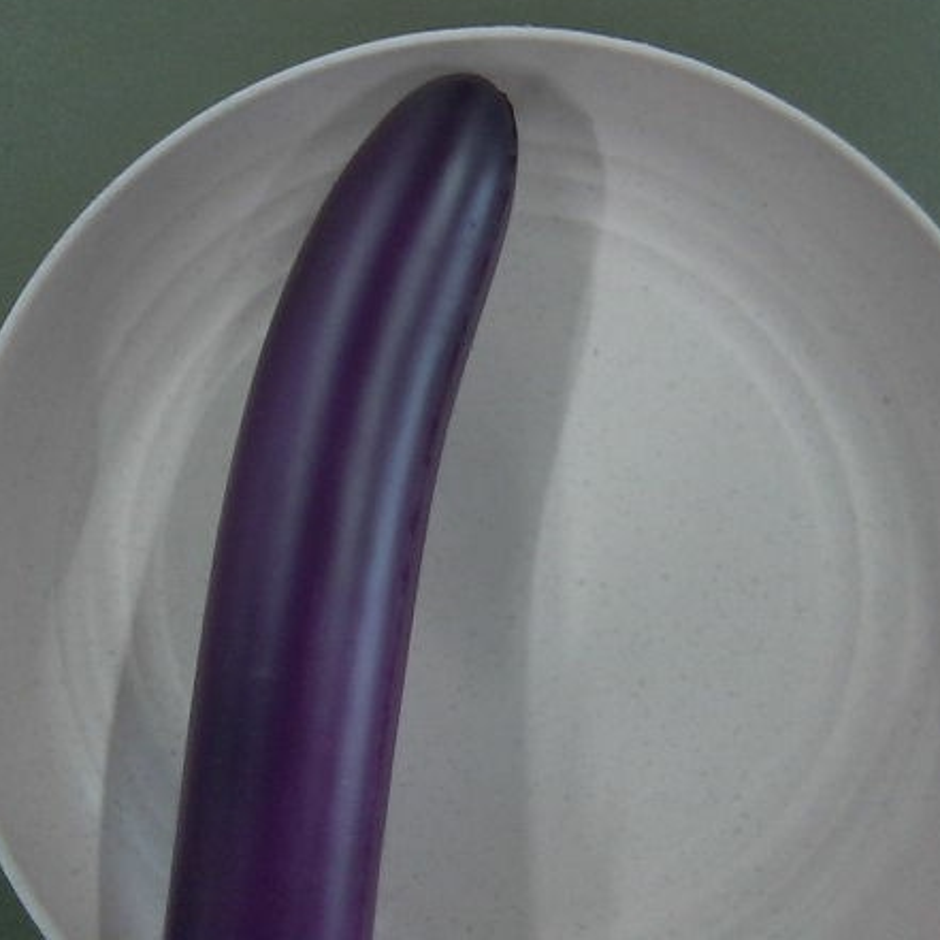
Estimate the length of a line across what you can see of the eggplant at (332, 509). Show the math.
Physical size ≈ 3.9 cm
Edges: (227, 489), (424, 527)
Apparent size = √((424 - 227)² + (527 - 489)²) = 201 px
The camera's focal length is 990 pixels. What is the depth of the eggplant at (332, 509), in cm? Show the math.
Depth = focal length × physical size / apparent size = 990 × 3.9 / 201 = 19.2 cm
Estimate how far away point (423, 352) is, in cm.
19.6
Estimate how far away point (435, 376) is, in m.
0.20
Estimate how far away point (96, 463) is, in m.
0.22
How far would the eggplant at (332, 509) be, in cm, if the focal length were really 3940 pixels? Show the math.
Depth = focal length × physical size / apparent size = 3940 × 3.9 / 201 = 76.4 cm
